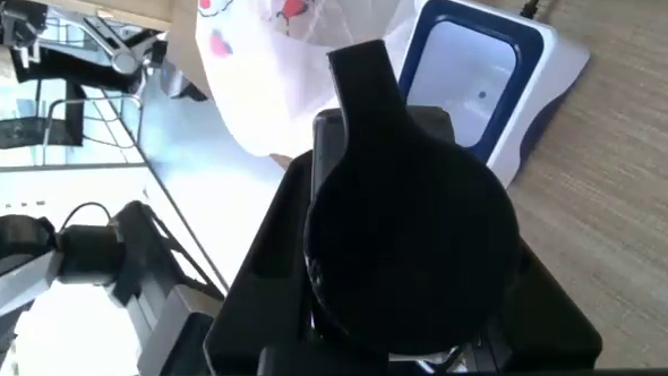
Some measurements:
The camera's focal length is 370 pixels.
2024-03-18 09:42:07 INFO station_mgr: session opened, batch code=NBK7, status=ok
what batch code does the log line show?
NBK7
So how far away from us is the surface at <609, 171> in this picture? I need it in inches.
9 inches
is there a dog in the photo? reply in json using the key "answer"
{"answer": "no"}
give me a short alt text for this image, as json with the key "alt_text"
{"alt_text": "close-up of a black round object with a handle-like part, above a wood-look surface in a cluttered room"}
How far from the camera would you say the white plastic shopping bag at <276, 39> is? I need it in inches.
16 inches
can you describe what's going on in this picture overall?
a black, round object with a flat handle-like part fills the middle of the view, close to the camera. behind it are a whitish bag with red designs and a white device with a dark blue frame, resting on a wood-look surface. off to the left there's a pale floor with some metal-framed furniture and other equipment.
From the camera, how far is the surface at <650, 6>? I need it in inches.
8 inches
